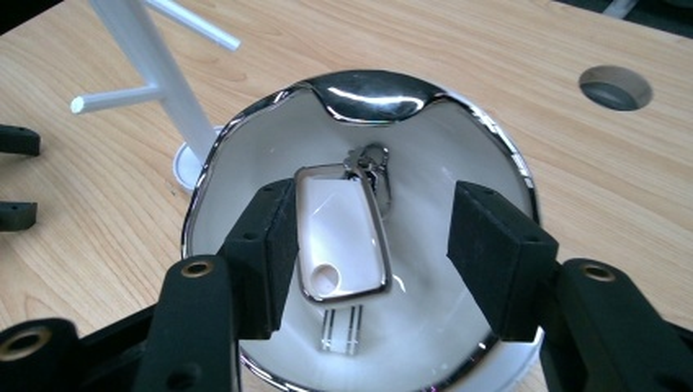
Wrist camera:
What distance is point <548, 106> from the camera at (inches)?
10.3 inches
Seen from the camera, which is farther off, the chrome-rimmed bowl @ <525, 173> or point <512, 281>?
the chrome-rimmed bowl @ <525, 173>
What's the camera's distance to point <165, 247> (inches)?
9.3 inches
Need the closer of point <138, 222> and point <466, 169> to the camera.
point <466, 169>
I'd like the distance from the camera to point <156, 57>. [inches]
6.9 inches
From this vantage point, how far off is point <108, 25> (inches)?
6.2 inches
